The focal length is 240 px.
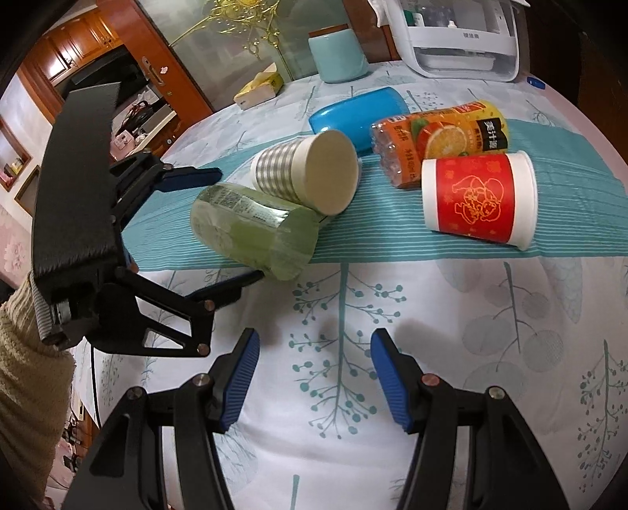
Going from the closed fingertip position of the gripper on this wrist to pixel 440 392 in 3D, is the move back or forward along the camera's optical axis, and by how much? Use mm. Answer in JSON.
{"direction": "back", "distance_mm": 60}

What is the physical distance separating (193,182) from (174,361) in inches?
6.60

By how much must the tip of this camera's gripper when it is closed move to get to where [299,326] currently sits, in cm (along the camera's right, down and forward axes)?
(-1.3, 0.4, 4.3)

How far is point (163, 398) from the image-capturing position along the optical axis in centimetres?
6.8

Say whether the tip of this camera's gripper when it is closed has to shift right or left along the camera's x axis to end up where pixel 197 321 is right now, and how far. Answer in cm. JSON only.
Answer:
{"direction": "left", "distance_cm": 7.2}

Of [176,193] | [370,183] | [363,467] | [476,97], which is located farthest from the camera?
[176,193]

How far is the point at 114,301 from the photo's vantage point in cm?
9.9

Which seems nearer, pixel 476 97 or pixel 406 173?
pixel 406 173

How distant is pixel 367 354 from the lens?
0.146 meters

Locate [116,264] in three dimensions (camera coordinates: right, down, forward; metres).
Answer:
(-0.113, -0.004, 0.102)

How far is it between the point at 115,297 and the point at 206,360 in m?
0.106

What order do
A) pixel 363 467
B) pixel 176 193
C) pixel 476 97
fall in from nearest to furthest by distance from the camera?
1. pixel 363 467
2. pixel 476 97
3. pixel 176 193

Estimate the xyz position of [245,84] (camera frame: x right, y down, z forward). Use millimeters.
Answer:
(-219, -585, 563)

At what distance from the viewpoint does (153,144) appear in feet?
3.813

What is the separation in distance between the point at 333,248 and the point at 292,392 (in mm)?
115

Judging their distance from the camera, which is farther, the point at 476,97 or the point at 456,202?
the point at 476,97

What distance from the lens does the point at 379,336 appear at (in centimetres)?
11.2

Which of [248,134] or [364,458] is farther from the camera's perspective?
[248,134]

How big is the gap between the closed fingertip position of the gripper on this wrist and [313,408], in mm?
54

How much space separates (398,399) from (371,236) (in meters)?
0.134

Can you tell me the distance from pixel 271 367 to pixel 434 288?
129 millimetres

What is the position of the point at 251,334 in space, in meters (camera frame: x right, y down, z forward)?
(-0.031, 0.031, 0.113)

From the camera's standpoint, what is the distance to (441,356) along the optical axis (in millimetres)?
128

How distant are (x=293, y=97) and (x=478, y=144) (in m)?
0.429

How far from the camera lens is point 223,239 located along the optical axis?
17.0 centimetres

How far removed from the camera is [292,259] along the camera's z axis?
0.168 metres

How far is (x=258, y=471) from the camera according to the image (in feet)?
0.406
